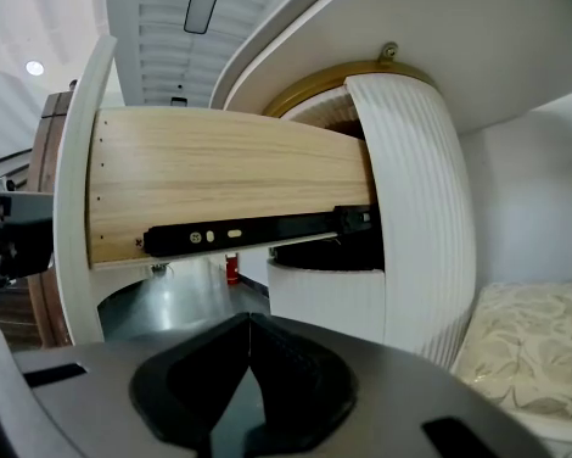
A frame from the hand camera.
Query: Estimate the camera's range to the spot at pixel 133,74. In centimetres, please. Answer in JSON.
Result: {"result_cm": 130.0}
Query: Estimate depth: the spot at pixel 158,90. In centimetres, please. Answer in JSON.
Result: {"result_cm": 180.9}
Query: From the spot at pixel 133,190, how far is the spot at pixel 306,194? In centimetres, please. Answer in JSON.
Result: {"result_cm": 12.0}
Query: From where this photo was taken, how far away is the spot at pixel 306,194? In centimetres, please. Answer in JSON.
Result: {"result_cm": 14.5}
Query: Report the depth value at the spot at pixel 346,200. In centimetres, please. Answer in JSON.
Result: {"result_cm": 16.9}
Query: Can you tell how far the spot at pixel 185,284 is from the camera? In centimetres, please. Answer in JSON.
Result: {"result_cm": 191.6}
